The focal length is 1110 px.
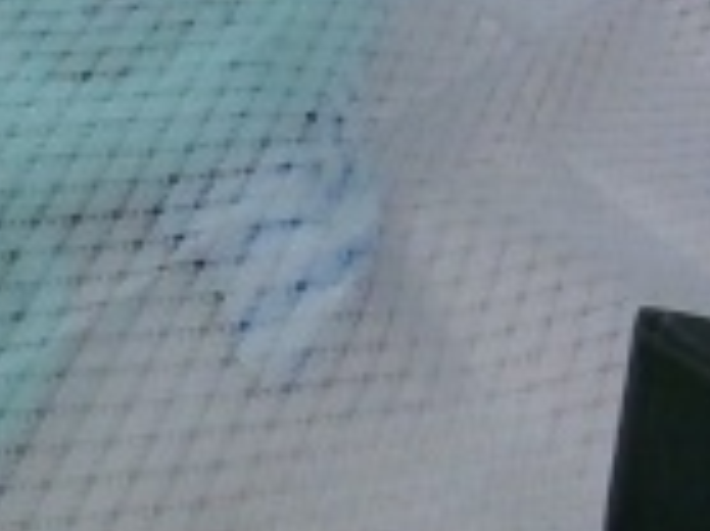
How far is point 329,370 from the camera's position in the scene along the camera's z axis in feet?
0.686

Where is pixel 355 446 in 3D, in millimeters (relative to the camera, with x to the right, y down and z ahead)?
(-1, 32, 202)

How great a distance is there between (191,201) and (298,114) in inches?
1.32

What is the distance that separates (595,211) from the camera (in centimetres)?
26.0

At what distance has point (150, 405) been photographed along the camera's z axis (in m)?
0.191

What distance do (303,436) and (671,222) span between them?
110mm

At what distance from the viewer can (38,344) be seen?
0.186m

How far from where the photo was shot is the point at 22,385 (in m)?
0.181

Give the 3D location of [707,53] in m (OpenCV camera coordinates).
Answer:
(0.088, -0.055, 0.314)

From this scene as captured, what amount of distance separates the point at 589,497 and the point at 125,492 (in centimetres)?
8.4

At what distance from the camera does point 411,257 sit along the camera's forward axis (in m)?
0.233

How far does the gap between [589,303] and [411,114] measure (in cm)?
5.7

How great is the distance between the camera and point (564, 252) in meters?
0.249

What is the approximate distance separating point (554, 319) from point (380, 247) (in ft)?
0.122

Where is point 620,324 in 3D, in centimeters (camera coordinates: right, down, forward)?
(5.1, 1.2, 23.9)

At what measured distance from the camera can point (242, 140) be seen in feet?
0.733

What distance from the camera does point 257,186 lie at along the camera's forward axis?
221mm

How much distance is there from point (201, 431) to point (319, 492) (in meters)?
0.023
